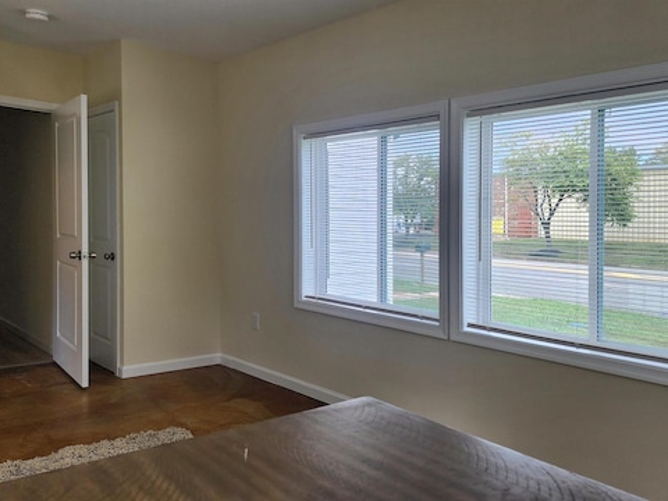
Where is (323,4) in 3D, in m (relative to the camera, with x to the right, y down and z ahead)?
(-0.06, -1.43, 3.53)

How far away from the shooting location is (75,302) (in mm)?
4303

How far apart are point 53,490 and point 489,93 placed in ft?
8.48

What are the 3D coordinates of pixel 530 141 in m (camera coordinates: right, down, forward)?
(0.93, -0.52, 2.85)

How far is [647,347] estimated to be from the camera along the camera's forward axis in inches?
96.8

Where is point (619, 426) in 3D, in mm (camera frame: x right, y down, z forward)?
(1169, 719, 2463)

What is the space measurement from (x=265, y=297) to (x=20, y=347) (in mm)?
2516

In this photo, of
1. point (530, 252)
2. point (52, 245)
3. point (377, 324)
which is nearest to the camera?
point (530, 252)

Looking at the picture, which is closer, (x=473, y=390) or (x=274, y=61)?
(x=473, y=390)

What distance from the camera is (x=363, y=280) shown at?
12.6ft

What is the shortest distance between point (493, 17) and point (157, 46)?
266 centimetres

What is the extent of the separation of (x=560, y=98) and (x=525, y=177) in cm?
40

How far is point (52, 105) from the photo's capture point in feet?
15.7

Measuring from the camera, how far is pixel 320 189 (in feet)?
13.6

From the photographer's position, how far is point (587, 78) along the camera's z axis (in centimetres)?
254

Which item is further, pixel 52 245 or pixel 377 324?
pixel 52 245

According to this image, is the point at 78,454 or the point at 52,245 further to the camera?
the point at 52,245

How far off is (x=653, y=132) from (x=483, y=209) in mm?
875

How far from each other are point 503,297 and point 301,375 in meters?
1.72

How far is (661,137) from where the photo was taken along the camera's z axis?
238 cm

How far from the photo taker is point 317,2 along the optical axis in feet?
11.5

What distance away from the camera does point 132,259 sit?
4.57 m

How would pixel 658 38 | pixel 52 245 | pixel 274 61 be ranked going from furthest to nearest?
pixel 52 245 → pixel 274 61 → pixel 658 38
